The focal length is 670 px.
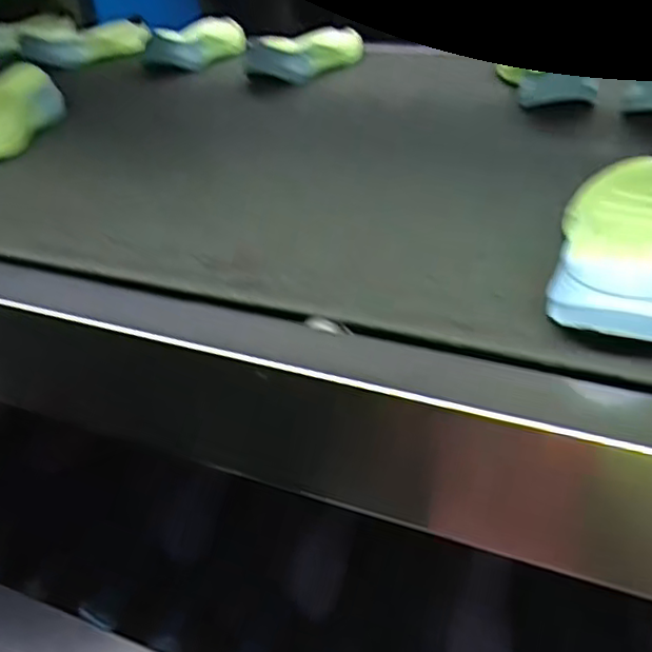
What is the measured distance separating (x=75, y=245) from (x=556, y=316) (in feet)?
1.126

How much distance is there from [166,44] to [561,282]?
78.7cm

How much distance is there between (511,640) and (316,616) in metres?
0.222

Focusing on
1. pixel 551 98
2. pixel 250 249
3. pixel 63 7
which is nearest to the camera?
pixel 250 249

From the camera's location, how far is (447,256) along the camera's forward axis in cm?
47.2

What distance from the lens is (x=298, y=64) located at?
0.898 m

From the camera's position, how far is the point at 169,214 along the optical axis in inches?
21.47

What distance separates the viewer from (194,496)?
867 millimetres

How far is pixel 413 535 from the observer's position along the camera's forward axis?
771 millimetres

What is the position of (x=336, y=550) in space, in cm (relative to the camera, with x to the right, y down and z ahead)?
(1.3, 27.1, 78.8)

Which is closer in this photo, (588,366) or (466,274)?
(588,366)

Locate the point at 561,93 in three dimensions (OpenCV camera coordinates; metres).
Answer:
(0.256, -0.252, 0.729)

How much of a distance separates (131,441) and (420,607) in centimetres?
42.2

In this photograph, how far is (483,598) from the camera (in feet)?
2.309

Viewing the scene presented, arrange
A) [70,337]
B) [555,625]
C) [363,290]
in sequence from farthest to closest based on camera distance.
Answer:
[70,337], [555,625], [363,290]

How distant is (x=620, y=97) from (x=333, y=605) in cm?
63.9

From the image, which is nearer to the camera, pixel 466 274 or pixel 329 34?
pixel 466 274

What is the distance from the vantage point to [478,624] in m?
0.693

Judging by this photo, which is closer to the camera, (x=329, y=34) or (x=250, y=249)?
(x=250, y=249)

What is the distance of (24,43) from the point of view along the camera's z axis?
100.5 centimetres

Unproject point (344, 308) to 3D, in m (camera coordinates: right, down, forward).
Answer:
(0.012, -0.010, 0.405)

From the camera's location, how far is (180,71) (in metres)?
0.968

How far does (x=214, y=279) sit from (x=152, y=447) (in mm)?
492
